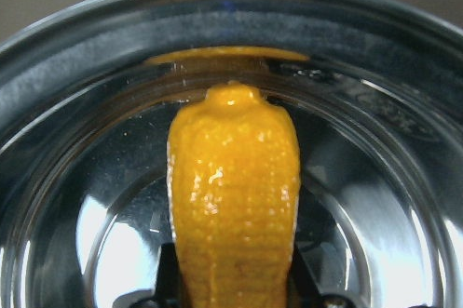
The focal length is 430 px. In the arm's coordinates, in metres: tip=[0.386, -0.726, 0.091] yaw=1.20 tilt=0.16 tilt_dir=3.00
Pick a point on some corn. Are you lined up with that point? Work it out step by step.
Corn: pixel (234, 207)
Going straight down, the gripper lands at: (229, 272)
Error right in the picture ≈ 0.001 m
Error up in the picture ≈ 0.028 m
Picture right, in the arm's axes = (cos(yaw), sin(yaw)) = (cos(1.20), sin(1.20)) = (0.362, 0.932)
Picture up, in the arm's axes = (-sin(yaw), cos(yaw)) = (-0.932, 0.362)
Move = error right × picture right + error up × picture up = 0.001 × (0.362, 0.932) + 0.028 × (-0.932, 0.362) = (-0.026, 0.011) m
New position = tip + move = (0.386, -0.726) + (-0.026, 0.011) = (0.360, -0.715) m
Distance to move = √((-0.026)² + 0.011²) = 0.028 m
Lined up (within 0.02 m)? 0.028 ≥ 0.02, so no
